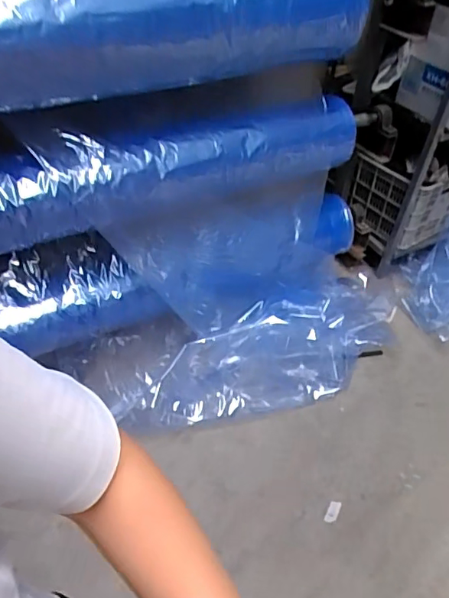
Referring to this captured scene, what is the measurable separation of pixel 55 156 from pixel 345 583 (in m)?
1.307

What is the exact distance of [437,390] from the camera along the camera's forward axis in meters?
1.814

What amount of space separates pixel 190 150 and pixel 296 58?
37.3 cm

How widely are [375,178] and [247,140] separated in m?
0.792

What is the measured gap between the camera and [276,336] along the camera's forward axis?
167.3 cm

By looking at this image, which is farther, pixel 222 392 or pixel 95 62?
pixel 222 392

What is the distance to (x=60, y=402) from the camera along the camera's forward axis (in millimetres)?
324

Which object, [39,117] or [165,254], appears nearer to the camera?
[39,117]

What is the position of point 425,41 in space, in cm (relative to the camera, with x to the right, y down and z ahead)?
(63.3, -80.9, 167.6)

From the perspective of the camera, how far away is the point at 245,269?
1.737 metres

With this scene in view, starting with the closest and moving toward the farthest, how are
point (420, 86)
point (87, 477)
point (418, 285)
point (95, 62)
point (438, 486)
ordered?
point (87, 477) → point (95, 62) → point (438, 486) → point (420, 86) → point (418, 285)

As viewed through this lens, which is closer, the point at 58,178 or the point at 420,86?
the point at 58,178

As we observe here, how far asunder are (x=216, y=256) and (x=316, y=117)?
504 millimetres

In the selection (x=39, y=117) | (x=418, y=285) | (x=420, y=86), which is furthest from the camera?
(x=418, y=285)

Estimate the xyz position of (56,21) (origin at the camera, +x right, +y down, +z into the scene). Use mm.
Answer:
(-317, -524, 1007)

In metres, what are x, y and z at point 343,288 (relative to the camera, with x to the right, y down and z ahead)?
(0.471, -0.041, 2.080)

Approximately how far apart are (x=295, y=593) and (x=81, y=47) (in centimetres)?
137.2

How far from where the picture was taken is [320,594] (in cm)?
132.3

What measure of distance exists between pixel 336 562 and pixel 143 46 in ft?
4.452

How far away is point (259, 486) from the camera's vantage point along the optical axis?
1506 millimetres

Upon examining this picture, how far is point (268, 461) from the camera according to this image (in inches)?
61.25

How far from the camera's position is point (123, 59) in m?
1.120

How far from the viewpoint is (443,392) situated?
5.935ft
